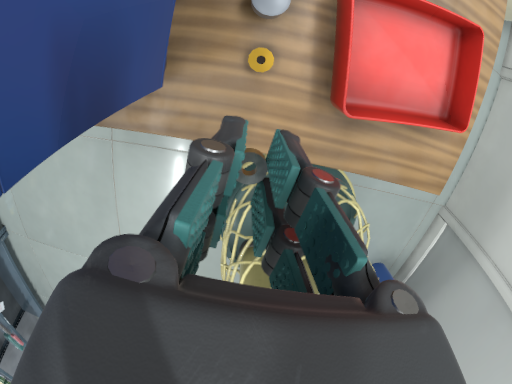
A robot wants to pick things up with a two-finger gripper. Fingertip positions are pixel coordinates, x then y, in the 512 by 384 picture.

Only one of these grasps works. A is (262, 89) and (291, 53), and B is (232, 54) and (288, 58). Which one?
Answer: B

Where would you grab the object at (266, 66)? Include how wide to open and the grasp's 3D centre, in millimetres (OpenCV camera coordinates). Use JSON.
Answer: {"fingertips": [[246, 78], [274, 41]], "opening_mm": 47, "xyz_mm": [4, -129, 225]}

